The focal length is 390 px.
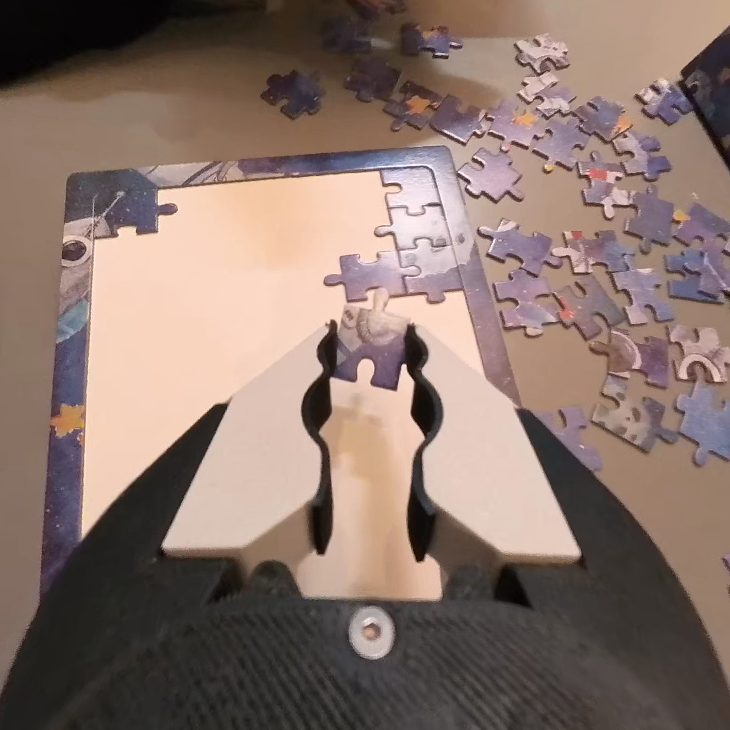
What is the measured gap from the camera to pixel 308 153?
230mm

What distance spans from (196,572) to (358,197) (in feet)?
0.68

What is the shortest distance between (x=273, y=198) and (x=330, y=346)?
136 mm

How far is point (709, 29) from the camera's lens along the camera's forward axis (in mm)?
283

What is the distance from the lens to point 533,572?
0.06m

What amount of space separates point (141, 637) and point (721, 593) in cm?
23.2

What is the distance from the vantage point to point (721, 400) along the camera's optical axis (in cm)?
19.9

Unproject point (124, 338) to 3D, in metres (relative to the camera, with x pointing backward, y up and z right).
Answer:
(-0.190, 0.013, -0.116)

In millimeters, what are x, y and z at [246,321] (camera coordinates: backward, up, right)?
(-196, 22, -60)

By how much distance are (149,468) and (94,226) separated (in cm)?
18.8

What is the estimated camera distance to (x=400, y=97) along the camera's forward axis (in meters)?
0.25

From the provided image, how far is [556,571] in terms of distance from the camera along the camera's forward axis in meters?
0.06

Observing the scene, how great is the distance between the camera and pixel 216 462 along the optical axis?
0.08 metres

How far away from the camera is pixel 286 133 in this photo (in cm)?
23.2

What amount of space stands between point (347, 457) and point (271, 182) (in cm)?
15.8

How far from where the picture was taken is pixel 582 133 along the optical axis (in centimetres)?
24.5

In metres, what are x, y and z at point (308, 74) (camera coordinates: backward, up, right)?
(-0.247, 0.185, -0.036)

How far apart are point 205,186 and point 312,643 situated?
23.2 centimetres
